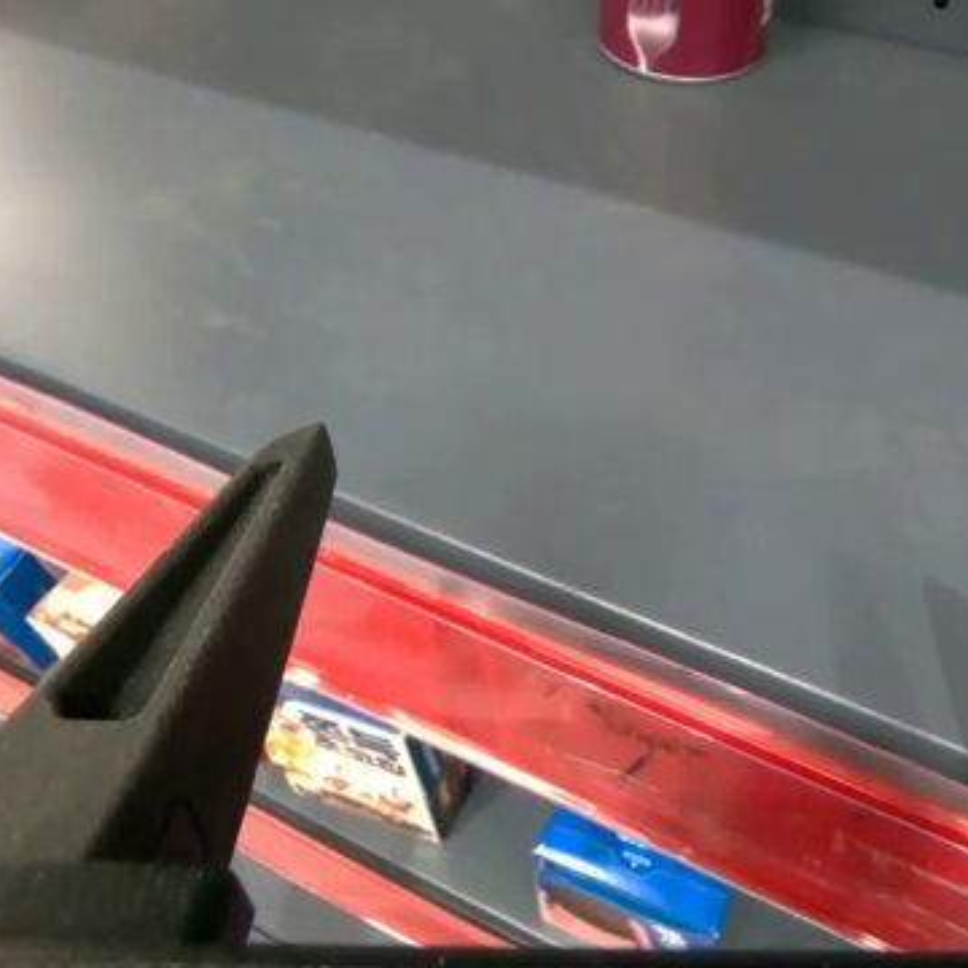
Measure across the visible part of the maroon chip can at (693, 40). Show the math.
Physical size ≈ 6.2 cm
Edge pixels: (600, 40), (764, 40)
Size in pixels = 764 - 600 = 164 px
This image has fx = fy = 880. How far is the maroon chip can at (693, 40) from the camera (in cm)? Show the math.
Distance from the camera = focal length * physical size / size in pixels = 880 * 6.2 / 164 = 33.3 cm
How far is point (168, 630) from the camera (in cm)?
8.7
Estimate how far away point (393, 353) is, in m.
0.218
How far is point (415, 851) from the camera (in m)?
0.510
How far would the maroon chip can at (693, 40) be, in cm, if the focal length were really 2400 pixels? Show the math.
Distance from the camera = focal length * physical size / size in pixels = 2400 * 6.2 / 164 = 90.7 cm
